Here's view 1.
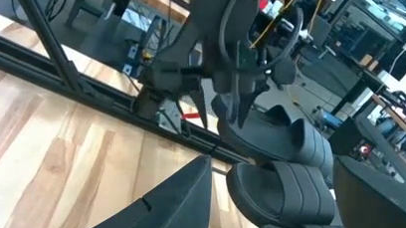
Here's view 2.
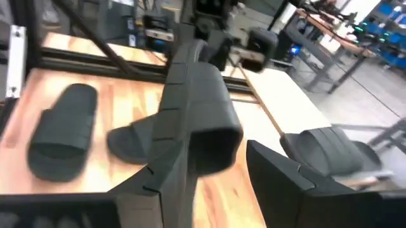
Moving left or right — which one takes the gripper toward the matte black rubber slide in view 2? left
